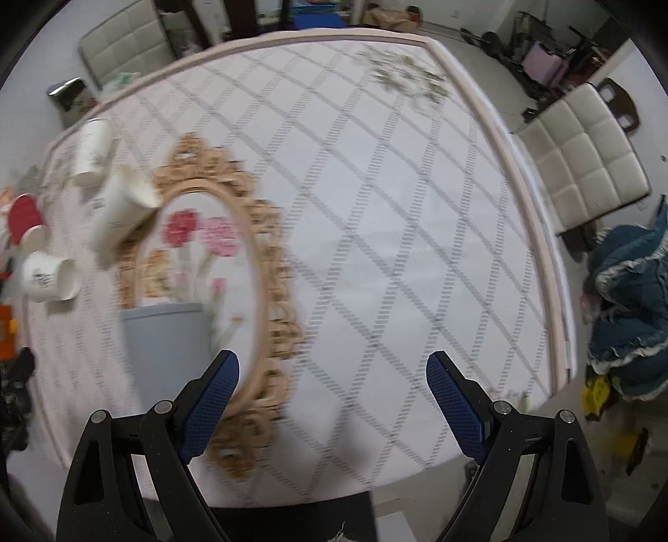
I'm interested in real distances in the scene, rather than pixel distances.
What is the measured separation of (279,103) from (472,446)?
358mm

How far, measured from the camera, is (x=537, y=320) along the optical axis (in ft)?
0.797

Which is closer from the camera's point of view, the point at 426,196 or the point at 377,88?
the point at 426,196

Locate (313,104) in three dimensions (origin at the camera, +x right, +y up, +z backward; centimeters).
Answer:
(-2.2, 21.9, -26.0)

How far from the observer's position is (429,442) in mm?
217

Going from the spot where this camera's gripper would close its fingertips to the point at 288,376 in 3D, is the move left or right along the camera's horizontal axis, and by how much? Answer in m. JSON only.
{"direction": "left", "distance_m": 0.040}

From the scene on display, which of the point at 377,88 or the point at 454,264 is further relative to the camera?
the point at 377,88

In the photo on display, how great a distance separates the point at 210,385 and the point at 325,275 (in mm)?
160

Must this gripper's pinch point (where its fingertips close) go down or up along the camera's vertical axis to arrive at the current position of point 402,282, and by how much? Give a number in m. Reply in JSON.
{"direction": "up", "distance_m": 0.037}

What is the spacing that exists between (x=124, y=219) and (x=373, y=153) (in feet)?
0.888

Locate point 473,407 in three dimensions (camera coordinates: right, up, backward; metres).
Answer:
(0.048, -0.042, -0.070)

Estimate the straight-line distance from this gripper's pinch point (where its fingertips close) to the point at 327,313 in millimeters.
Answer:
100

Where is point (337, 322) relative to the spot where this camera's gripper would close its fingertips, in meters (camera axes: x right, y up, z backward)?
(0.005, 0.002, -0.099)

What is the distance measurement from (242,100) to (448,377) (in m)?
0.359

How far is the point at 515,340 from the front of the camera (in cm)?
23.7

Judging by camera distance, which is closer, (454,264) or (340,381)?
(340,381)

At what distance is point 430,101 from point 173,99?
1.229 ft

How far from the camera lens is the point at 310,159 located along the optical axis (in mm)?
249

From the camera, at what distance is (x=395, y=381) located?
224 millimetres

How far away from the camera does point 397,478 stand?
20.9 cm

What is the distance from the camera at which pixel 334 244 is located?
238 mm

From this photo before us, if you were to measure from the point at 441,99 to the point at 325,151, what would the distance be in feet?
0.685

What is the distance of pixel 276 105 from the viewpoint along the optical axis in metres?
0.257

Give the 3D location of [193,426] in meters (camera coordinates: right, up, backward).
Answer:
(-0.046, -0.048, -0.067)

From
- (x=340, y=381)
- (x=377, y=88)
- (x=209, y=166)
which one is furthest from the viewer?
(x=377, y=88)

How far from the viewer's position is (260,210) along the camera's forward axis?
238 millimetres

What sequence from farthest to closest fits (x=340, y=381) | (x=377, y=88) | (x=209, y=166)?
(x=377, y=88) > (x=209, y=166) > (x=340, y=381)
